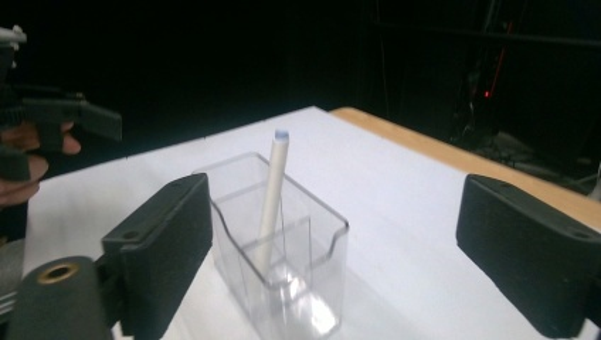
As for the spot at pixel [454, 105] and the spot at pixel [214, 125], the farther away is the spot at pixel [454, 105].
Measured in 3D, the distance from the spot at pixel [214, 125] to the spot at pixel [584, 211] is 1.02 meters.
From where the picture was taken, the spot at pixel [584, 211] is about 0.38 meters away.
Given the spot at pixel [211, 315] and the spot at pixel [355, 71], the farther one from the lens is the spot at pixel [355, 71].
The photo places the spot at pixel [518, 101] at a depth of 1.70 meters.
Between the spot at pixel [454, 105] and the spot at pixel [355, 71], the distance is 0.55 meters.
